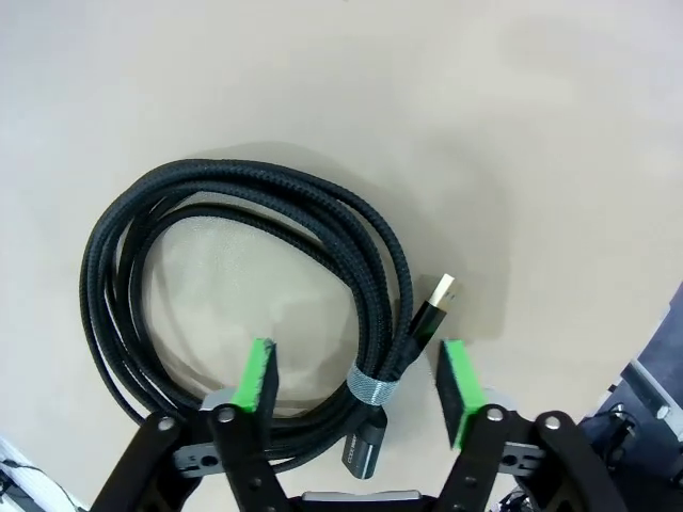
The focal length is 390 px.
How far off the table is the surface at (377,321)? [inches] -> Measured up from the table, the surface at (377,321) is at 0.6 inches.
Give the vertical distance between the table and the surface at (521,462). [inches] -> Relative to the table, the height of the surface at (521,462) is 2.4 inches.
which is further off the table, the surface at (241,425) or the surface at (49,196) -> Of the surface at (241,425) and the surface at (49,196), the surface at (241,425) is higher.
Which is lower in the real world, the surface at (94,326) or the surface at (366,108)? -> Of the surface at (94,326) and the surface at (366,108), the surface at (366,108) is lower.
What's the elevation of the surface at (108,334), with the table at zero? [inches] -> The surface at (108,334) is 0.8 inches above the table.
